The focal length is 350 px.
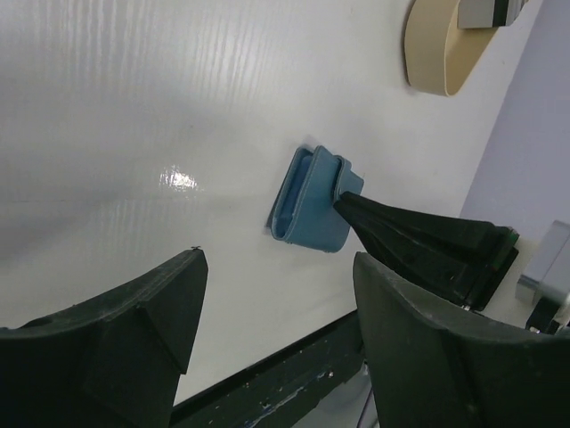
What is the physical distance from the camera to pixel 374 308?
10.7 centimetres

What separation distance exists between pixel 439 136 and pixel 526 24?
358 mm

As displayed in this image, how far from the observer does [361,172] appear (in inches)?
14.04

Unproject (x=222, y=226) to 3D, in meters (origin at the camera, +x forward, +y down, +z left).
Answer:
(0.235, 0.006, 0.045)

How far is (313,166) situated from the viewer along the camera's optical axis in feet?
0.84

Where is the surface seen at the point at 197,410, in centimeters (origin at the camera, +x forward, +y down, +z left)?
(29.1, 16.2, 7.7)

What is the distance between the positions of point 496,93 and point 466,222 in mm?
541

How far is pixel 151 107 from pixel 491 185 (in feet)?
2.59

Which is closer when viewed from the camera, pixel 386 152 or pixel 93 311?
pixel 93 311

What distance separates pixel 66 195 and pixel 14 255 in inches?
1.27

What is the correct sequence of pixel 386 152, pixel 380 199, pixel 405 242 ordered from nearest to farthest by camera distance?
pixel 405 242 < pixel 386 152 < pixel 380 199

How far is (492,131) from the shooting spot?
72.8cm

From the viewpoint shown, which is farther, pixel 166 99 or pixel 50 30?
pixel 166 99

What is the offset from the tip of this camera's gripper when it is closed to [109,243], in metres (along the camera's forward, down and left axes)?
(0.028, -0.003, 0.088)

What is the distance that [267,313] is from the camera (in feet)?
1.04

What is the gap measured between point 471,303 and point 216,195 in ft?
0.59

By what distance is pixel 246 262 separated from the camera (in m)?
0.27

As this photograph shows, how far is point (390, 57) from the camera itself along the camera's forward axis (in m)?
0.32

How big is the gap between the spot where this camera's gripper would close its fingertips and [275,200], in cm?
12.2

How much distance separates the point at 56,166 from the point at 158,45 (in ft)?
0.23

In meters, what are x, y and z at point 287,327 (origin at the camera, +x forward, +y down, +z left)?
(0.356, 0.112, 0.002)

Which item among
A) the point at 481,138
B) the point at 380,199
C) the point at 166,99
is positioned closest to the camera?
the point at 166,99

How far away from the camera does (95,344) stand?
0.07 m

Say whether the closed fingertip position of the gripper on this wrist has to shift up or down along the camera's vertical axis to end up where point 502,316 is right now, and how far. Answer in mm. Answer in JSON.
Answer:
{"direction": "down", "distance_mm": 46}

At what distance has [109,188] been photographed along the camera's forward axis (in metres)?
0.17

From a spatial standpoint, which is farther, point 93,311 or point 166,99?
point 166,99

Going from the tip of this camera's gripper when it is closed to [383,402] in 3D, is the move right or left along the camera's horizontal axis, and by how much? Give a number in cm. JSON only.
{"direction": "right", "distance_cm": 3.1}
